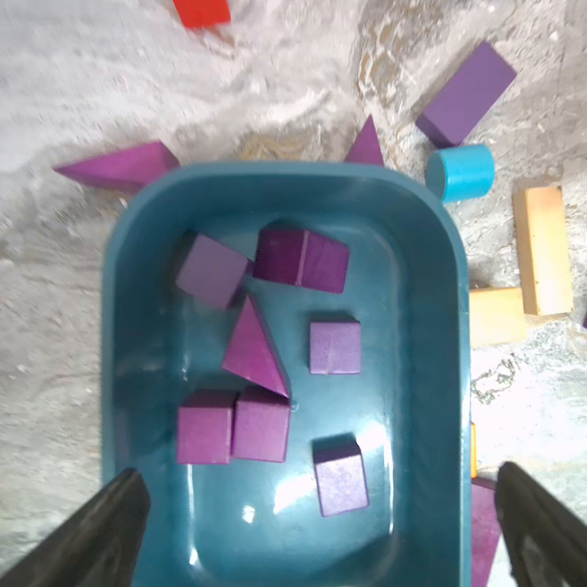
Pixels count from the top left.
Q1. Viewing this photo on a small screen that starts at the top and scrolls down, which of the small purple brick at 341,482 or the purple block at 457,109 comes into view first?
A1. The purple block

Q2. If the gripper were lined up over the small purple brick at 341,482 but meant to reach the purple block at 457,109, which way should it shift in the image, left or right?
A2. Right

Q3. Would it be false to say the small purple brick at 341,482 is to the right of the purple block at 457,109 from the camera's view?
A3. Yes

